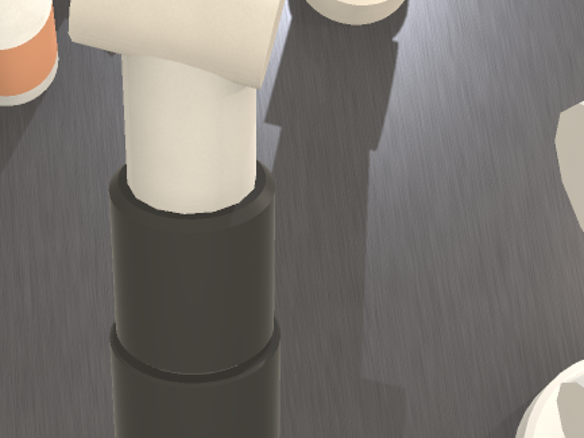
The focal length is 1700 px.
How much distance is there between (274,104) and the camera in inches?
38.40

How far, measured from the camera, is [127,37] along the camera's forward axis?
486 millimetres

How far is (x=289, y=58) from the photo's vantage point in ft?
3.231

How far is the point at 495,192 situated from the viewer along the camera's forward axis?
3.184ft
